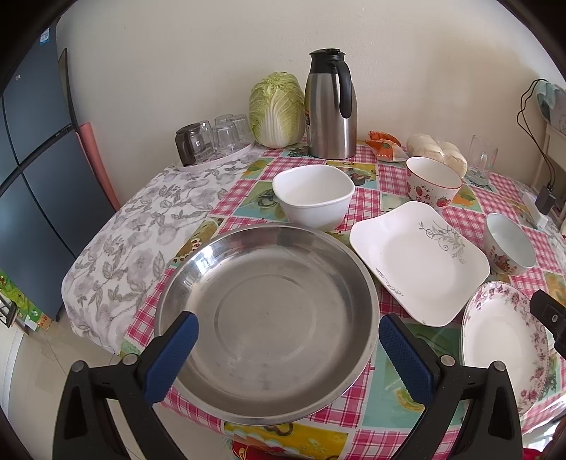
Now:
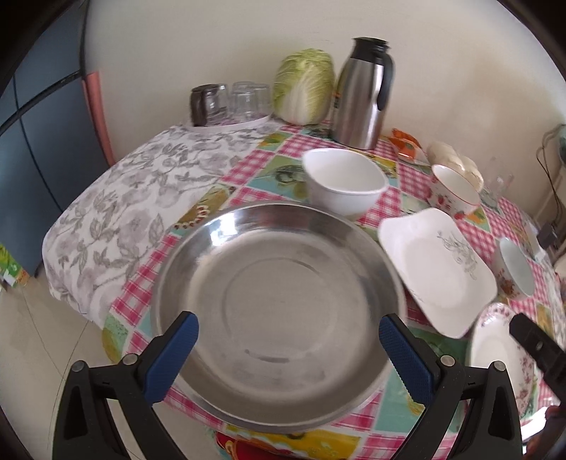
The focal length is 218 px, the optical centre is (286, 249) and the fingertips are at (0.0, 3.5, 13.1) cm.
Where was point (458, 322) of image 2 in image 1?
[447, 310]
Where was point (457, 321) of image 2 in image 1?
[445, 308]
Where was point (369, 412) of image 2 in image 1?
[356, 409]
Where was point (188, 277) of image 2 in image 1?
[183, 302]
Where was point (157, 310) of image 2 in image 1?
[159, 329]
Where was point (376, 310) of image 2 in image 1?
[352, 310]
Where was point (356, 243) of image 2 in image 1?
[329, 251]
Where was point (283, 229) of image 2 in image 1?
[264, 249]
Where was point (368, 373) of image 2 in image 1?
[346, 368]
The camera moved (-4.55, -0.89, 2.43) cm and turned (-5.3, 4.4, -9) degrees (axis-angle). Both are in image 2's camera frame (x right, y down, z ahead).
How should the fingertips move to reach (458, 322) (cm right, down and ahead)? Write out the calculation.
In image 1: (447, 310)
Lens distortion: too large to triangulate
Estimated depth ≈ 17.7 cm
Right of the camera ≈ 19.3 cm
Down from the camera ≈ 8.3 cm
Offset = (right, down, depth) − fingertips = (19.3, 8.3, 17.7) − (0.0, 3.5, 13.1) = (19.3, 4.8, 4.6) cm
Between the fingers? no
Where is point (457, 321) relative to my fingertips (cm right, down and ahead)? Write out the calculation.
In image 1: (445, 308)
Lens distortion: too large to triangulate
Estimated depth ≈ 18.1 cm
Right of the camera ≈ 19.4 cm
Down from the camera ≈ 8.2 cm
Offset = (right, down, depth) − fingertips = (19.4, 8.2, 18.1) − (0.0, 3.5, 13.1) = (19.4, 4.7, 5.0) cm
Between the fingers? no
